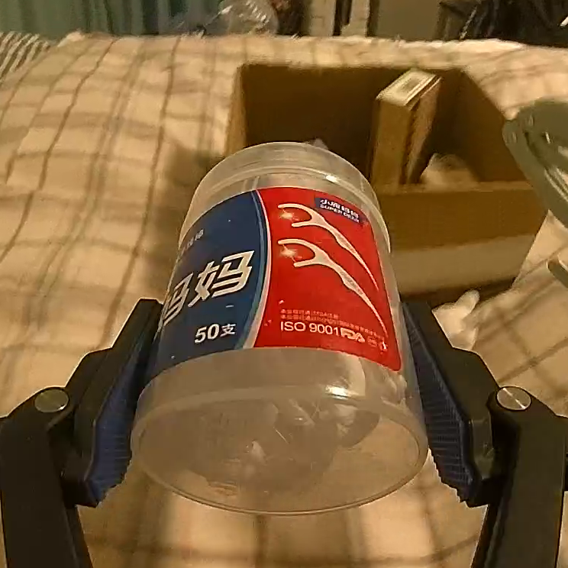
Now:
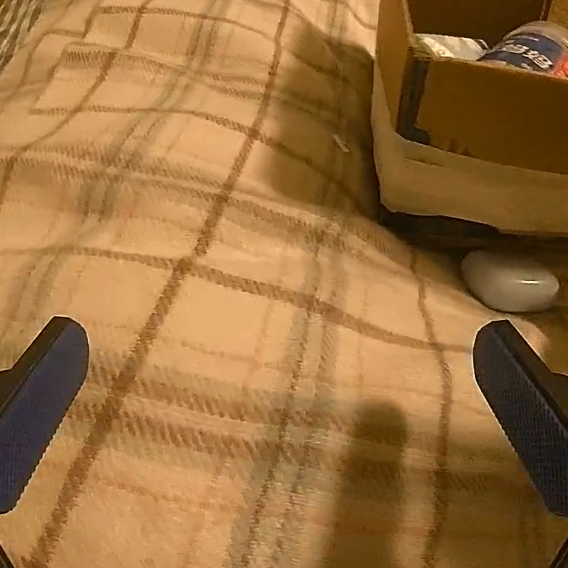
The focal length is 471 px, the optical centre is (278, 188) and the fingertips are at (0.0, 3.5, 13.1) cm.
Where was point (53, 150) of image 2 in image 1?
[0, 278]
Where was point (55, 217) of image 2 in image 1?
[9, 326]
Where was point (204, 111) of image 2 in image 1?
[101, 238]
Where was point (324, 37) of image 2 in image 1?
[194, 154]
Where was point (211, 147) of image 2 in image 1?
[107, 267]
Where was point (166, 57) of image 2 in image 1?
[70, 193]
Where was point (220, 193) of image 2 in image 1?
[114, 299]
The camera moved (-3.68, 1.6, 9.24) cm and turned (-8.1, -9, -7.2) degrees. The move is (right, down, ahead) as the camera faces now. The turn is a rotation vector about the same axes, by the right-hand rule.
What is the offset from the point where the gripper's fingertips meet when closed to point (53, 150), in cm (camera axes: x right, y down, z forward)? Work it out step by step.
In image 1: (0, 278)
Lens distortion: too large to triangulate
Estimated depth: about 19.3 cm
Right of the camera: about -10.1 cm
Down from the camera: about -1.7 cm
Offset = (right, down, depth) - fingertips = (-10.1, -1.7, 19.3) - (0.0, 3.5, 13.1) = (-10.1, -5.2, 6.2) cm
Is that point where the fingertips would close? no
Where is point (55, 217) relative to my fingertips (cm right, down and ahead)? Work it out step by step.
In image 1: (9, 326)
Lens distortion: too large to triangulate
Estimated depth: about 16.8 cm
Right of the camera: about -8.7 cm
Down from the camera: about 1.2 cm
Offset = (right, down, depth) - fingertips = (-8.7, 1.2, 16.8) - (0.0, 3.5, 13.1) = (-8.7, -2.3, 3.7) cm
Is that point where the fingertips would close? no
